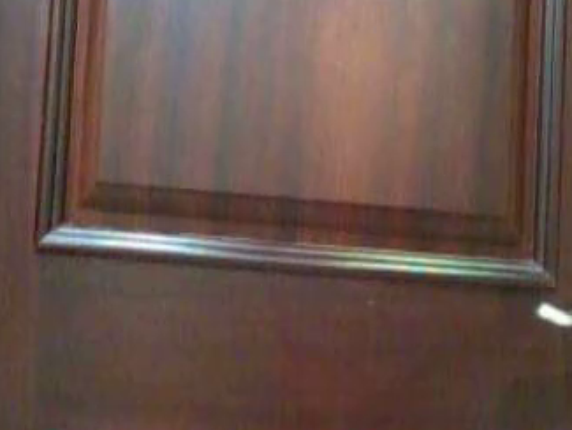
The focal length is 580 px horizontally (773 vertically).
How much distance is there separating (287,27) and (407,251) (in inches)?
7.00

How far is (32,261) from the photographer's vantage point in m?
0.490

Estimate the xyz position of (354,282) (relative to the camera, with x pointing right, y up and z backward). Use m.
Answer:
(0.060, -0.044, -0.482)

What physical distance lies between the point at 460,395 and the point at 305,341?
5.40 inches

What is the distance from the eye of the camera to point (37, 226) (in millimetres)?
492

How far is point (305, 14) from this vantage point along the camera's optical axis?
0.504 metres

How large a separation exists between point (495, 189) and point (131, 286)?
317 mm

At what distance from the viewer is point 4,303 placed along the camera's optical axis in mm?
487

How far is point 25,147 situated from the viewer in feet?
1.635

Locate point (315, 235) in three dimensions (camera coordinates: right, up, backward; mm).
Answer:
(27, -14, -488)

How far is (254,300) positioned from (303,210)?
0.232 ft

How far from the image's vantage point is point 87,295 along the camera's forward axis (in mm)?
487

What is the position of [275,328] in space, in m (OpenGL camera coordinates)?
(-0.007, -0.072, -0.481)

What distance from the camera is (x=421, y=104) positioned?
1.624 feet

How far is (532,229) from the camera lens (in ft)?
1.583

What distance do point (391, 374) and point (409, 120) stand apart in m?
0.165

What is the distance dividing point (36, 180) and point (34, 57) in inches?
3.08

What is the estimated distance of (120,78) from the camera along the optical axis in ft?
1.650
